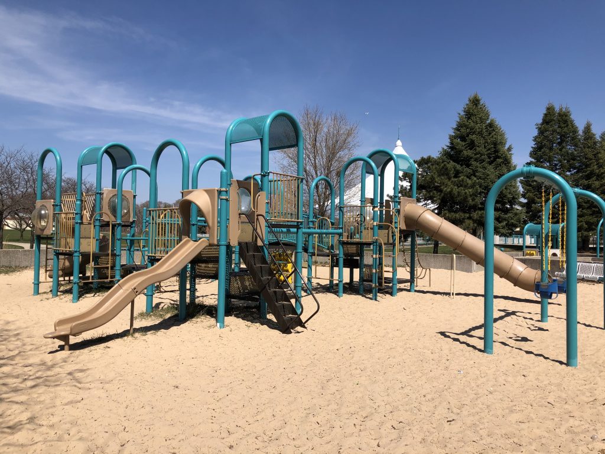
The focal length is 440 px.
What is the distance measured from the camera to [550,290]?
765cm

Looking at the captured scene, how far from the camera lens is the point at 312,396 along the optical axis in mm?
4828

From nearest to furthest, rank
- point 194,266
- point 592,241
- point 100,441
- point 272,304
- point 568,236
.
point 100,441 < point 568,236 < point 272,304 < point 194,266 < point 592,241

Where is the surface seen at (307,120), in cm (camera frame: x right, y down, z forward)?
(32, -682, 2830)

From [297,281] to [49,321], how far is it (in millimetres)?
5181

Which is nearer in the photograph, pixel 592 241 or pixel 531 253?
pixel 531 253

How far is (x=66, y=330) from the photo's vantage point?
20.9ft

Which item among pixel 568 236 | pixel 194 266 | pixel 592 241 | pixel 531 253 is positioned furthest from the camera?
pixel 592 241

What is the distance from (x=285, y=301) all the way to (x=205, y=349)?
1.82 m

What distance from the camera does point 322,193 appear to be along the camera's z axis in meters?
28.5

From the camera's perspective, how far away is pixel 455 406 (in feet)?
15.0

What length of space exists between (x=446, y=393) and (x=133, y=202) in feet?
33.7

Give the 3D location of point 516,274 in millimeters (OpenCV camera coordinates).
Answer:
(5481, 1220, 11289)

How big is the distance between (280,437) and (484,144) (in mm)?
31534

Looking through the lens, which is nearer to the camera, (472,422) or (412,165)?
(472,422)

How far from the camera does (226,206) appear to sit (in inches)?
317

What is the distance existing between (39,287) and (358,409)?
12.1 m

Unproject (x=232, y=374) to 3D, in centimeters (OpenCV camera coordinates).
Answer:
(-89, 187, 557)

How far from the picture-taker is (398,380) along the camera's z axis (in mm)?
5379

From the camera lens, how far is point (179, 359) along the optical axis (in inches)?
241

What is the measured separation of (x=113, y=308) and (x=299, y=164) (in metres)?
4.68

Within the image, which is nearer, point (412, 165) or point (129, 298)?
point (129, 298)

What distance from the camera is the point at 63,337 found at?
6.42m
